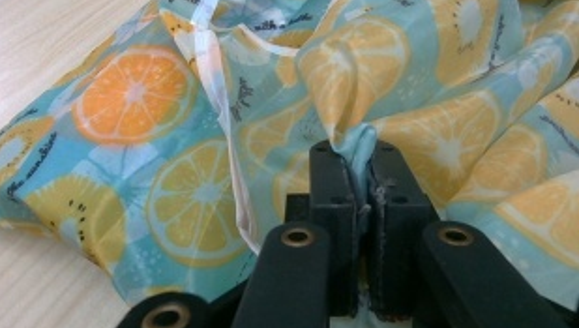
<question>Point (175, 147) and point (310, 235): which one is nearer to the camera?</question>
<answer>point (310, 235)</answer>
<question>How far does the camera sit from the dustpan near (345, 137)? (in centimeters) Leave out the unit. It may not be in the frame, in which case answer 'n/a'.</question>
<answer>n/a</answer>
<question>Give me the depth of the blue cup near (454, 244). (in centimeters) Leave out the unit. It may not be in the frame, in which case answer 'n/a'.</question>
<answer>n/a</answer>
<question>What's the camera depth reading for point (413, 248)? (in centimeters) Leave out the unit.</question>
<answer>7.5</answer>
